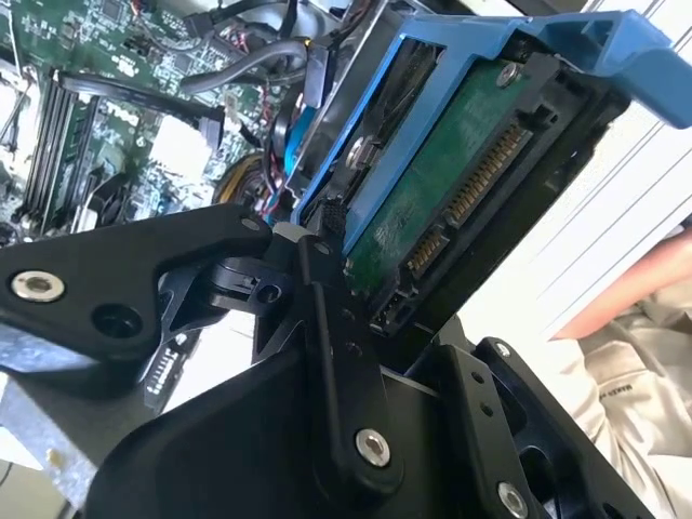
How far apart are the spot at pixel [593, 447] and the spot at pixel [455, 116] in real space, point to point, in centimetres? approx. 8.5cm
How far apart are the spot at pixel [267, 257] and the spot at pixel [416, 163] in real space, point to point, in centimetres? approx. 4.9cm
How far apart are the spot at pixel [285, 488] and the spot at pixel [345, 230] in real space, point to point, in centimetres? approx. 8.7cm
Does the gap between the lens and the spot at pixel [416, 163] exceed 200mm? nope
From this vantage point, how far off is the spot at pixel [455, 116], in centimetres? approx. 11.0cm
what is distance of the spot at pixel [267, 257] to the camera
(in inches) approx. 4.2in
